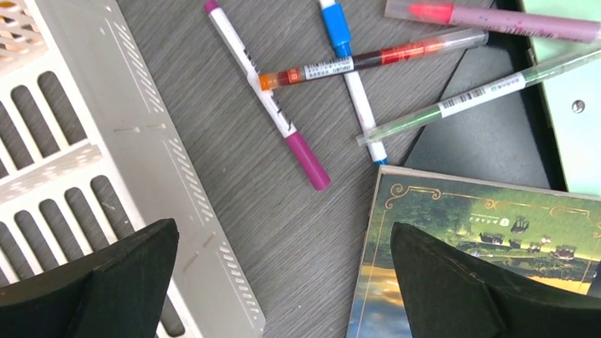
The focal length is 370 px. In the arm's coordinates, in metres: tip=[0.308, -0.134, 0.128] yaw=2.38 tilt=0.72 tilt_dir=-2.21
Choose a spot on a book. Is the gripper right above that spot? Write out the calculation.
Book: pixel (536, 230)
Where the gripper would land: (300, 182)
Offset right in the image ≈ 0.150 m
Offset up in the image ≈ -0.024 m
Image right, in the arm's axes = (cos(yaw), sin(yaw)) = (cos(2.38), sin(2.38)) = (-0.724, 0.690)
Image up, in the arm's axes = (-sin(yaw), cos(yaw)) = (-0.690, -0.724)
Move = offset right · image right + offset up · image up = 0.150 · (-0.724, 0.690) + (-0.024) · (-0.690, -0.724) = (-0.092, 0.121) m
Target = tip + move = (0.308, -0.134) + (-0.092, 0.121) = (0.216, -0.013) m
Distance to move = √((-0.092)² + 0.121²) = 0.152 m
Lined up (within 0.02 m)? 0.152 ≥ 0.02, so no
